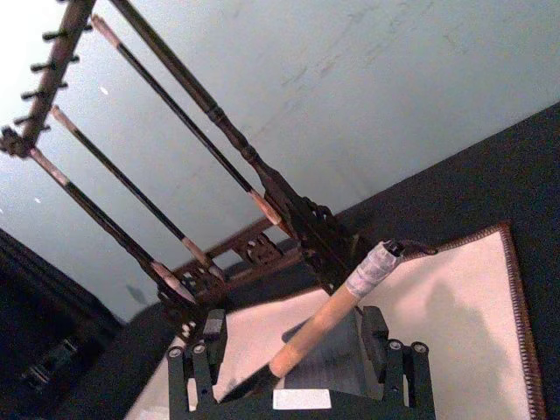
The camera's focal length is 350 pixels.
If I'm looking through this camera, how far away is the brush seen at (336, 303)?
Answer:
7.7 in
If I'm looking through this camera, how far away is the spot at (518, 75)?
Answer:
13.1 in
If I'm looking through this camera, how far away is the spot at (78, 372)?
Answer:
37.3 in
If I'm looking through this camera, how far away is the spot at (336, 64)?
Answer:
15.3 in
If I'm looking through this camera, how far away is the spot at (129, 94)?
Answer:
20.5 in
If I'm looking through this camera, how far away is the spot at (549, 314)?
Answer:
7.5 in
